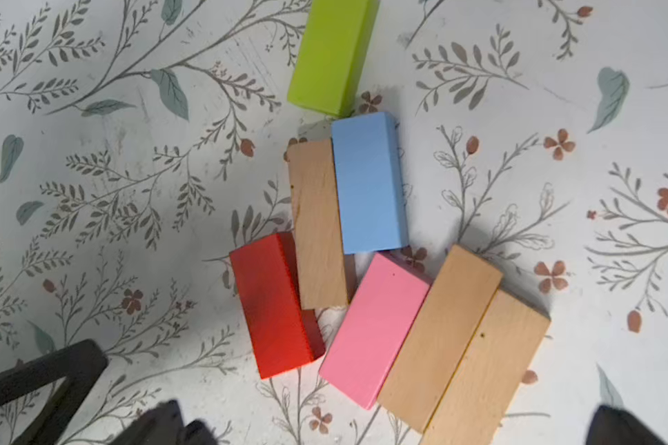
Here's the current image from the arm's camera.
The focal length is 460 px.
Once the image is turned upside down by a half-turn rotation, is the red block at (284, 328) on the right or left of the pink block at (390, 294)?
right
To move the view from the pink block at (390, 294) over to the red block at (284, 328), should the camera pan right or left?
left
